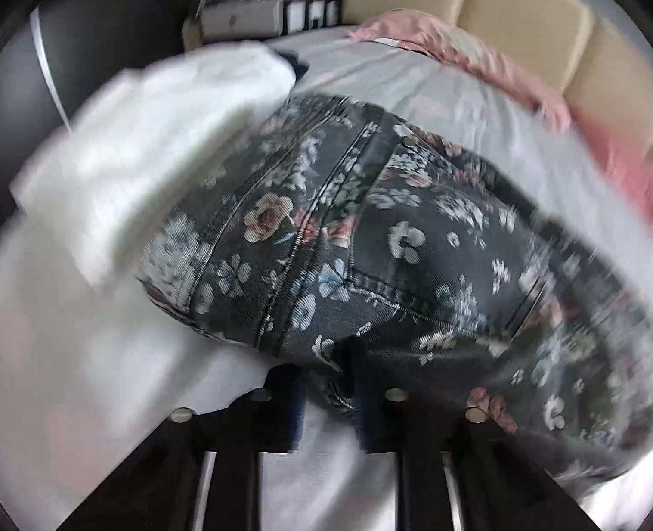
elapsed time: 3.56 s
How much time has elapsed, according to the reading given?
The elapsed time is 3.56 s.

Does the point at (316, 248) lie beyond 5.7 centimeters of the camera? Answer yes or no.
Yes.

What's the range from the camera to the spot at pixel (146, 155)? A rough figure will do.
Its depth is about 15 centimeters.

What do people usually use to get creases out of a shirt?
A clothes iron

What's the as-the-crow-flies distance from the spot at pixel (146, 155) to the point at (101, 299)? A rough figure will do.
Somewhere around 11 centimeters.

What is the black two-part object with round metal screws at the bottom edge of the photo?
It is the gripper, with its two black jaws.

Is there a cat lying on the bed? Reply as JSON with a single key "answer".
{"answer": "no"}

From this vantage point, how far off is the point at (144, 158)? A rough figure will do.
It's about 15 centimeters away.

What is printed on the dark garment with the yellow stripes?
It has flowers, not yellow stripes.

